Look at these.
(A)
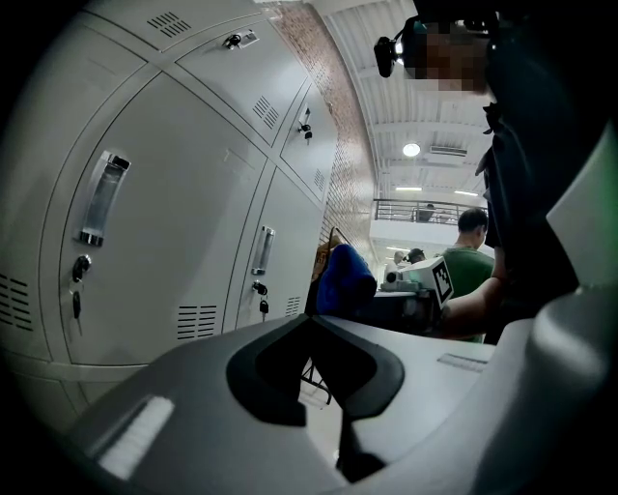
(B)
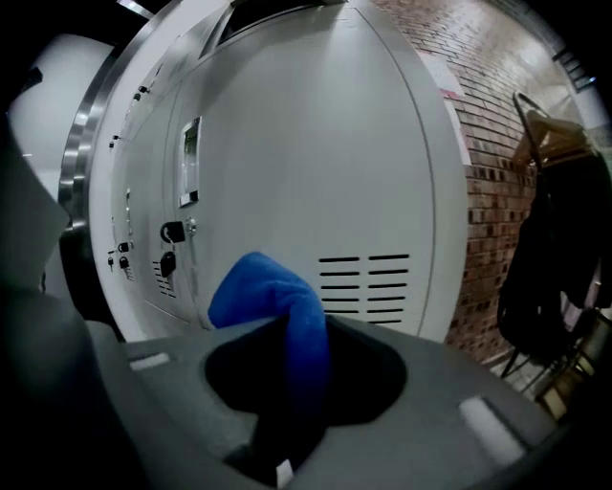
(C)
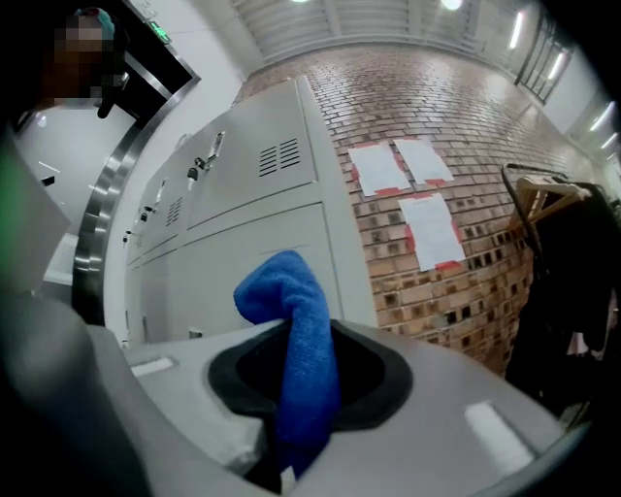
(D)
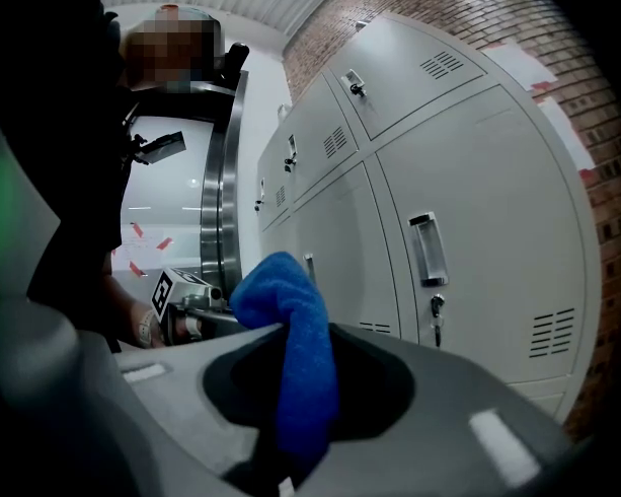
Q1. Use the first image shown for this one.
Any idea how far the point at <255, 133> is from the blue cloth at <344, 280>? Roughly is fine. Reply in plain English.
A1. The direct distance between the point at <255, 133> and the blue cloth at <344, 280> works out to 0.34 m.

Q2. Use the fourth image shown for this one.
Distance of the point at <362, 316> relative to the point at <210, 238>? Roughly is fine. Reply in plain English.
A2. Between the point at <210, 238> and the point at <362, 316>, the distance is 0.91 m.

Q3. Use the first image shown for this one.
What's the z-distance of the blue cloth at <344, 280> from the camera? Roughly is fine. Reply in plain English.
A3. The depth of the blue cloth at <344, 280> is 0.12 m.

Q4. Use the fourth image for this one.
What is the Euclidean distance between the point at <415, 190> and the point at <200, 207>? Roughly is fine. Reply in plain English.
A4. The real-world distance between the point at <415, 190> and the point at <200, 207> is approximately 1.09 m.

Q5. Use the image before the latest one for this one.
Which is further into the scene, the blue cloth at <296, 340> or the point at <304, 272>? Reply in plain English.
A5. Between the blue cloth at <296, 340> and the point at <304, 272>, the object deeper in the scene is the point at <304, 272>.

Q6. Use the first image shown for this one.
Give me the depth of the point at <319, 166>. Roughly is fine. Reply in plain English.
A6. The camera is separated from the point at <319, 166> by 0.50 m.

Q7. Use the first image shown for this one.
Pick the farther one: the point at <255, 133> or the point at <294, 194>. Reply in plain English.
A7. In terms of distance to the camera, between the point at <255, 133> and the point at <294, 194> the larger belongs to the point at <294, 194>.

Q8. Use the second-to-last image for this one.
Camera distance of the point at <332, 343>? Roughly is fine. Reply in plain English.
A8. The depth at the point at <332, 343> is 0.09 m.

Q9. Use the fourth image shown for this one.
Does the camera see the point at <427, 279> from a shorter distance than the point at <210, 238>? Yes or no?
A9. yes

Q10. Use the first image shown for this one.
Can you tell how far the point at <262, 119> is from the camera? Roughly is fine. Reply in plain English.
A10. The camera's distance to the point at <262, 119> comes out to 0.26 m.

